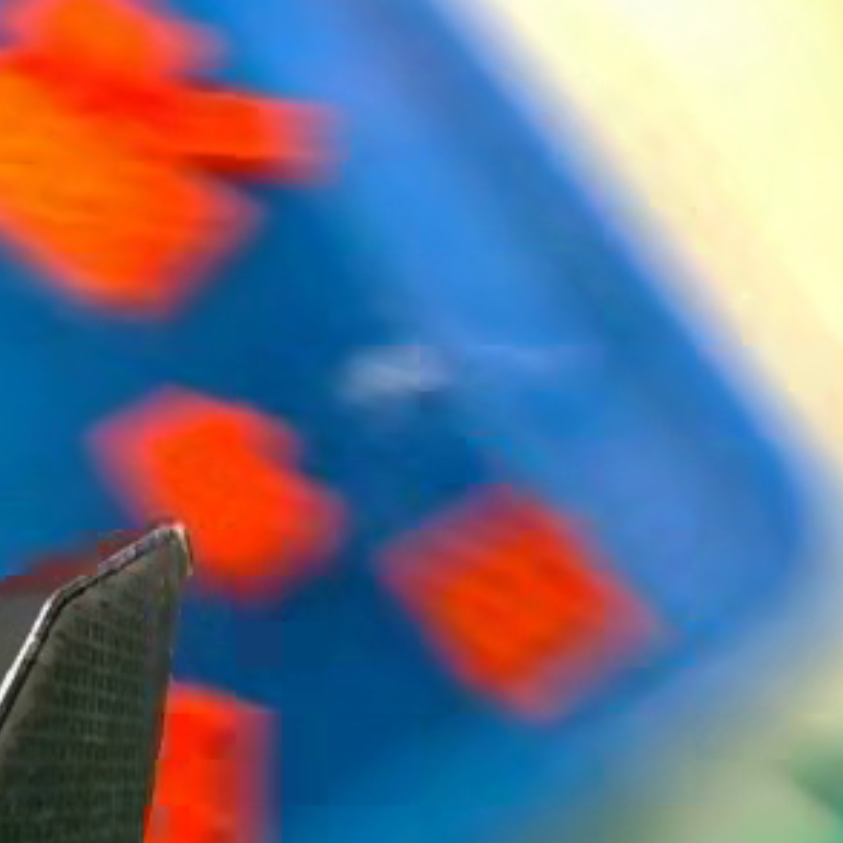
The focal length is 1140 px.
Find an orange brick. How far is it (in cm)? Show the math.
Location: (499, 582)
Edges: (446, 516), (585, 688)
Size in pixels = sqrt((585 - 446)^2 + (688 - 516)^2) = 221 px
Actual size: about 3.9 cm
Distance from the camera = focal length * actual size / size in pixels = 1140 * 3.9 / 221 = 20.1 cm
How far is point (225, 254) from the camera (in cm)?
22.0
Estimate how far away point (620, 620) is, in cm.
19.6
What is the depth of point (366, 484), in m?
0.20
